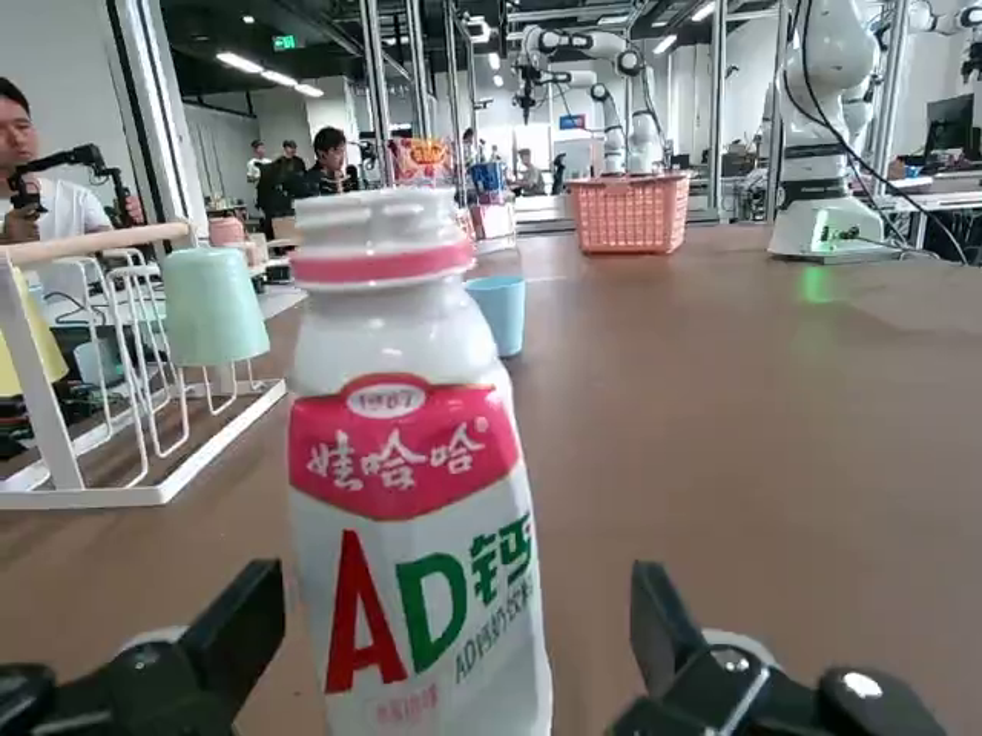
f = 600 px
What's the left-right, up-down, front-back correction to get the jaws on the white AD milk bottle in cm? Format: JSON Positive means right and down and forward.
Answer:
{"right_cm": -0.5, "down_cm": -3.5, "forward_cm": -4.0}
